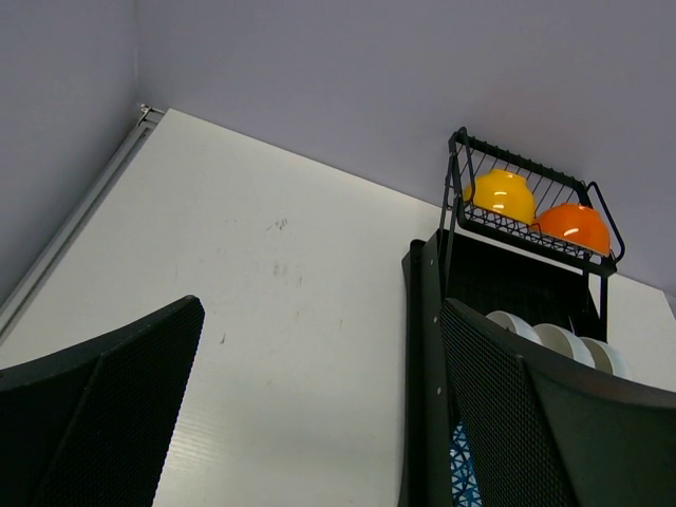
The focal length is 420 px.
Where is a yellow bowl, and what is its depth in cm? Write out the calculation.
Position in the image: (501, 192)
Edges: (475, 182), (535, 204)
Size in pixels = sqrt((535 - 475)^2 + (204 - 182)^2) = 64 px
Actual size ≈ 9.1 cm
Depth = focal length * actual size / size in pixels = 420 * 9.1 / 64 = 59.7 cm
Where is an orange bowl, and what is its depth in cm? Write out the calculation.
Position in the image: (578, 224)
Edges: (543, 212), (608, 235)
Size in pixels = sqrt((608 - 543)^2 + (235 - 212)^2) = 69 px
Actual size ≈ 9.6 cm
Depth = focal length * actual size / size in pixels = 420 * 9.6 / 69 = 58.4 cm
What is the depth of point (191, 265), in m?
0.567
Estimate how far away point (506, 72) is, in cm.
60.0
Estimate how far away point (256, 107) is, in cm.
70.1
